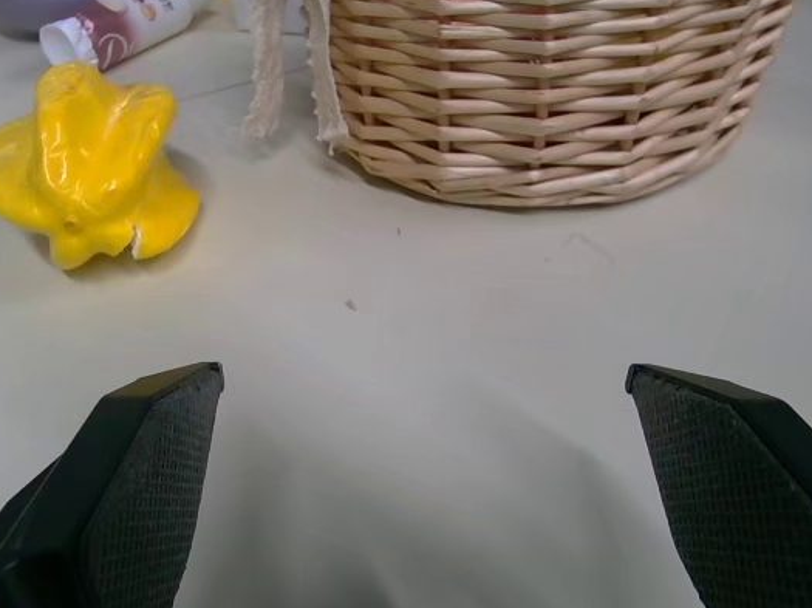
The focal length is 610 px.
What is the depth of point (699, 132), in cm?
22.4
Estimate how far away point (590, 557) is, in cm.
12.6
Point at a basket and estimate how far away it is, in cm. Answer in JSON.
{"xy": [503, 87], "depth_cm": 20.2}
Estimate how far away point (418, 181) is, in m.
0.235
